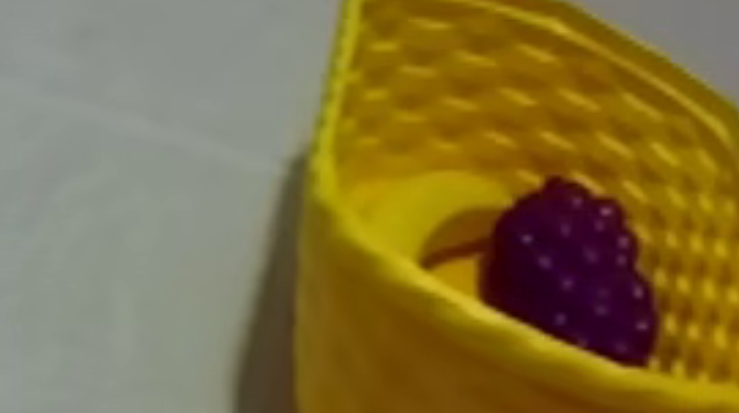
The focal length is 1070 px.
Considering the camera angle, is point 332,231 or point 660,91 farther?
point 660,91

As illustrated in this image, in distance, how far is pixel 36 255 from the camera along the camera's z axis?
0.383 m

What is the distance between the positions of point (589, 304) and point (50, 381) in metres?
0.197

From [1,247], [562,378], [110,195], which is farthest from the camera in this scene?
[110,195]

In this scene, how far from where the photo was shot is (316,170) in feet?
0.974

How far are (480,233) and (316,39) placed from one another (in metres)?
0.179

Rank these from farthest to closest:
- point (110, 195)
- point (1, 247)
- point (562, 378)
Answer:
point (110, 195) > point (1, 247) > point (562, 378)

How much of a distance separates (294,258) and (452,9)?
12.2 cm

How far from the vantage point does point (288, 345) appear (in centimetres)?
38.9

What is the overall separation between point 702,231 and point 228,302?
0.195 metres

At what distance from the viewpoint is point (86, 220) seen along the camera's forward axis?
15.97 inches

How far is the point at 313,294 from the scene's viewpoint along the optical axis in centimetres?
31.1

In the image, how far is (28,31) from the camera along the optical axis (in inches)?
19.66

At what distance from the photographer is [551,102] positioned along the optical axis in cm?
46.1

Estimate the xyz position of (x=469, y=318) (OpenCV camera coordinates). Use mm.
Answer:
(25, 28, 269)

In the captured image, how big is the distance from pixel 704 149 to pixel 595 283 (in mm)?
87

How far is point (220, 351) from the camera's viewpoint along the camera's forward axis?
0.375 m

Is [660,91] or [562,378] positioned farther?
[660,91]

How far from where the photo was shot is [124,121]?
46.5cm

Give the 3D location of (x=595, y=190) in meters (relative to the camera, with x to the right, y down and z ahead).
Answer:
(0.100, -0.008, 0.466)

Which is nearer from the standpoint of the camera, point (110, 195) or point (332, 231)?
point (332, 231)

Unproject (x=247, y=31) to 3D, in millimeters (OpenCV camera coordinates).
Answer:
(-64, -94, 563)

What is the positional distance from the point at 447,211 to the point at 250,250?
8.5cm
